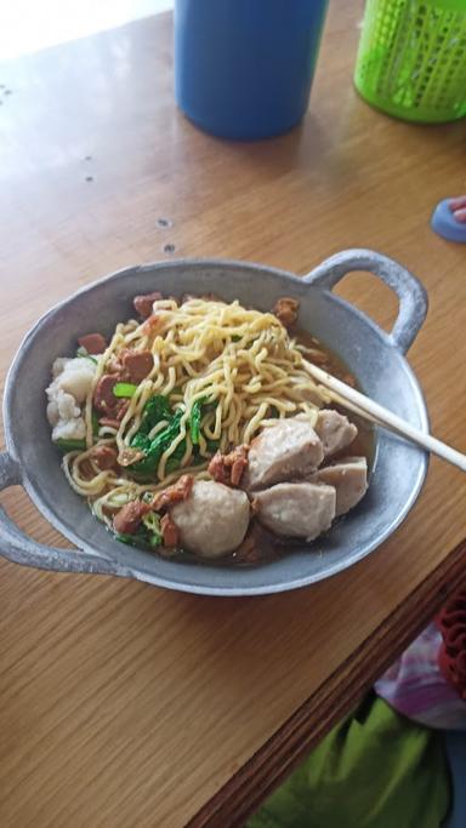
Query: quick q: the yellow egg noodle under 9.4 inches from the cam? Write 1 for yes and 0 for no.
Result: 0
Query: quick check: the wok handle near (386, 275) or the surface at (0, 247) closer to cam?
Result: The wok handle near (386, 275).
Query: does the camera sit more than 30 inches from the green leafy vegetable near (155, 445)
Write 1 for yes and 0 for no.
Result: 0
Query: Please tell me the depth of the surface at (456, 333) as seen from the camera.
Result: 22.8 inches.
